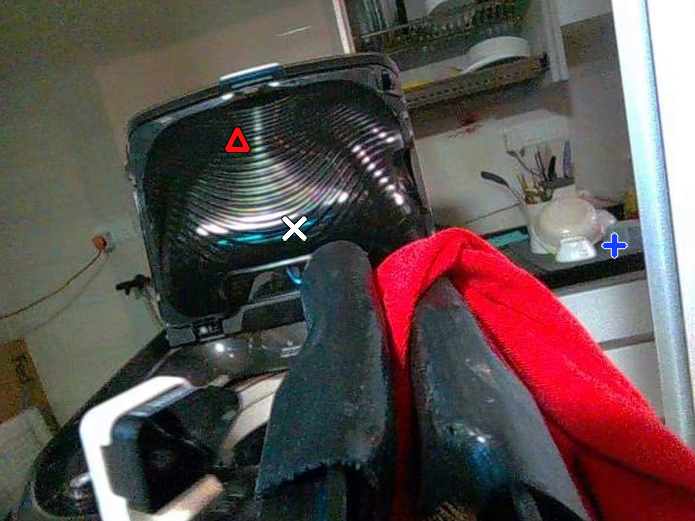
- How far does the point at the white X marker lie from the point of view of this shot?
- Its depth is about 0.792 meters.
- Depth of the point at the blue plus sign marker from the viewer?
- Depth: 1.019 meters.
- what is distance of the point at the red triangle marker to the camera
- Roughly 0.800 meters from the viewpoint.
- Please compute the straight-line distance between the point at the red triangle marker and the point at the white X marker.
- I'd say 0.179 meters.
